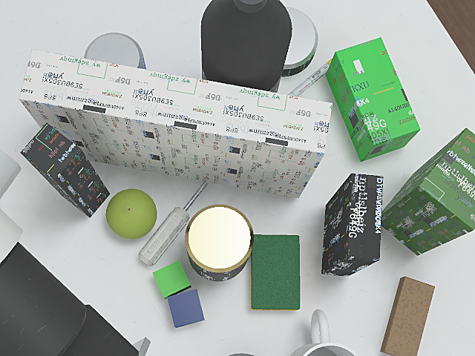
Compute the norm of the vector from the block @ (x=185, y=308) to the can @ (x=219, y=242).
(1) 106 millimeters
(2) 53 millimeters
(3) 27 millimeters
1
Give me the depth of the block @ (x=185, y=308).
(1) 481 millimeters
(2) 819 millimeters
(3) 166 millimeters
(4) 282 millimeters
2
What distance separates the can @ (x=219, y=242) from the camera?
(1) 763 millimeters
(2) 1144 millimeters
(3) 1716 millimeters
1
Is the box @ (x=66, y=169) nearer to the point the photo was taken from than the surface at (x=18, y=348)?
(1) No
(2) Yes
1
Can you tell how far the surface at (x=206, y=274) is from the camera?
(1) 427 millimeters
(2) 805 millimeters
2
